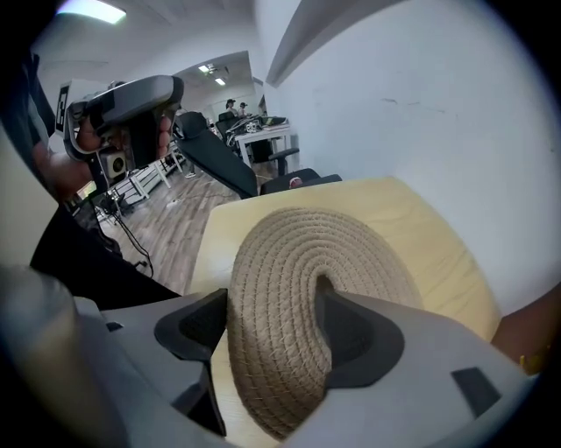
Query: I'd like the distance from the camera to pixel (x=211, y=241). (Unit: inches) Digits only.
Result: 10.8
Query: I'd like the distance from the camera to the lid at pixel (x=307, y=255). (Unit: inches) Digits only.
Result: 4.1
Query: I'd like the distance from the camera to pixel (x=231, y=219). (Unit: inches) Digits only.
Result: 12.4
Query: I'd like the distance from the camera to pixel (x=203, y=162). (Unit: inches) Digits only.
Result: 17.2
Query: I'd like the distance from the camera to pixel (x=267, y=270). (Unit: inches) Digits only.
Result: 3.8
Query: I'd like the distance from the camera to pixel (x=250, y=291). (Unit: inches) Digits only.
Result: 3.5
